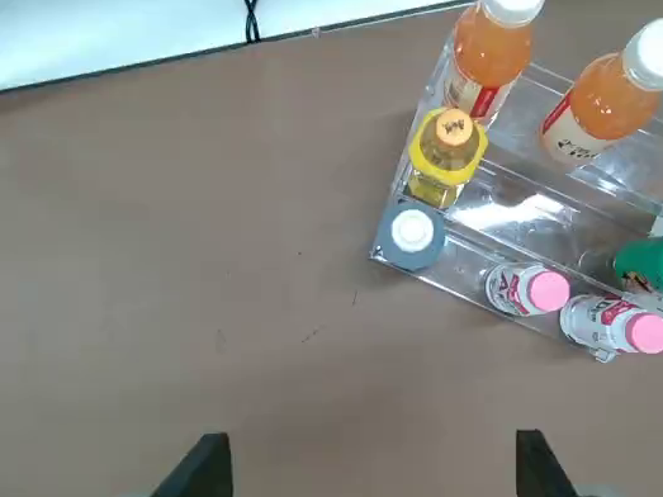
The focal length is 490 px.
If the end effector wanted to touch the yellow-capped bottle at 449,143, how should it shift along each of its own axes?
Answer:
0.042 meters to the right; 0.119 meters up; 0.235 meters forward
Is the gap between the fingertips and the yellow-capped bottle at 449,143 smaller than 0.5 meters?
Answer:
yes
